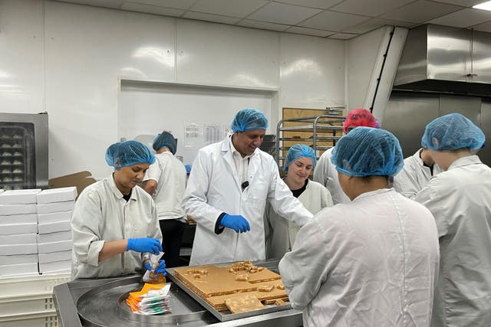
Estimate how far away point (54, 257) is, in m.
2.484
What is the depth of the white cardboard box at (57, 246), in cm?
247.5
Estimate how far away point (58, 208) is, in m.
2.475
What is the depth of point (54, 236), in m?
2.480
